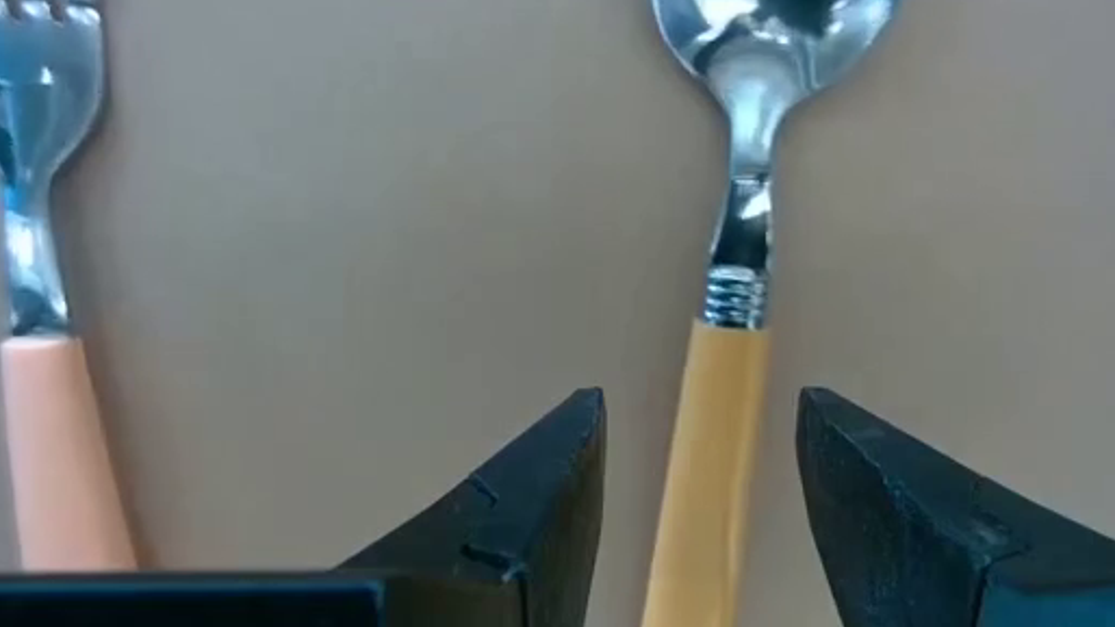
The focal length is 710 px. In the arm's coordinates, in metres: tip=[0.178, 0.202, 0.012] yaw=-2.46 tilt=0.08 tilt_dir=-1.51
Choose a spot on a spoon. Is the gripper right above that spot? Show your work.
Spoon: at (719, 354)
Spot straight below the gripper: (706, 393)
Error right in the image ≈ 0.002 m
Error up in the image ≈ 0.007 m
Image right, in the arm's axes = (cos(yaw), sin(yaw)) = (cos(-2.46), sin(-2.46)) = (-0.777, -0.630)
Image up, in the arm's axes = (-sin(yaw), cos(yaw)) = (0.630, -0.777)
Move = error right × image right + error up × image up = 0.002 × (-0.777, -0.630) + 0.007 × (0.630, -0.777) = (0.003, -0.007) m
Goal = tip + move = (0.178, 0.202) + (0.003, -0.007) = (0.181, 0.195) m
Distance to move = √(0.003² + (-0.007)²) = 0.008 m
Lined up (within 0.02 m)? 0.008 < 0.02, so yes
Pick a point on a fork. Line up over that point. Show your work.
Fork: at (40, 311)
Spot straight below the gripper: (706, 393)
Error right in the image ≈ -0.113 m
Error up in the image ≈ 0.015 m
Image right, in the arm's axes = (cos(yaw), sin(yaw)) = (cos(-2.46), sin(-2.46)) = (-0.777, -0.630)
Image up, in the arm's axes = (-sin(yaw), cos(yaw)) = (0.630, -0.777)
Move = error right × image right + error up × image up = -0.113 × (-0.777, -0.630) + 0.015 × (0.630, -0.777) = (0.097, 0.060) m
Goal = tip + move = (0.178, 0.202) + (0.097, 0.060) = (0.275, 0.262) m
Distance to move = √(0.097² + 0.060²) = 0.114 m
Lined up to begin with (within 0.02 m)? 0.114 ≥ 0.02, so no
